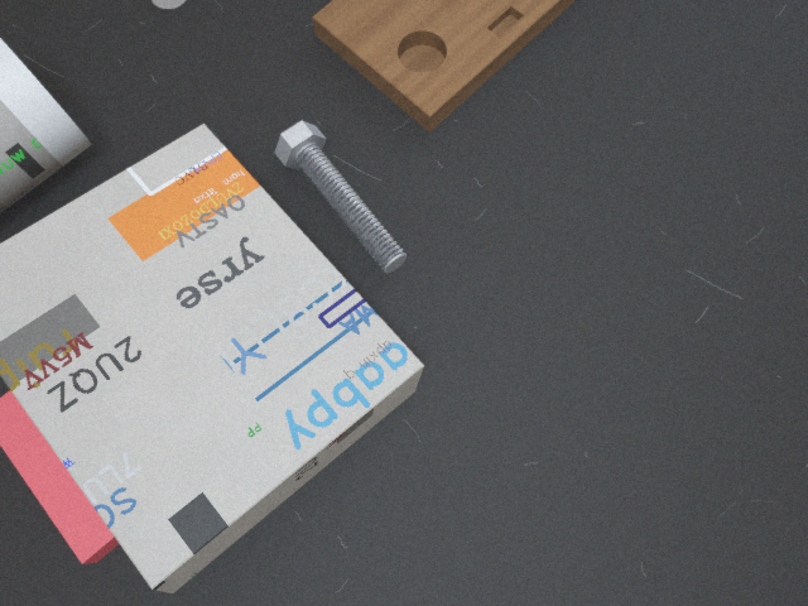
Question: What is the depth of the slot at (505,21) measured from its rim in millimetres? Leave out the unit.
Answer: 5

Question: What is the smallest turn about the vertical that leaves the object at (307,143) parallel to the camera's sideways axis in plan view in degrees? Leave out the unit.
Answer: 53

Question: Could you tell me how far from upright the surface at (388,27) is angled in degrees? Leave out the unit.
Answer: 90

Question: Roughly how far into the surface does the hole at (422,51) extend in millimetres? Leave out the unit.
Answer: 10

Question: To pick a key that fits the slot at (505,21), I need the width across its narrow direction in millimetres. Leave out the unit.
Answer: 7

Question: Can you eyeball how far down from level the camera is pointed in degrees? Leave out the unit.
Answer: 72

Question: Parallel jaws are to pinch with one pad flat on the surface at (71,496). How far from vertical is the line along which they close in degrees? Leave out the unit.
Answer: 0

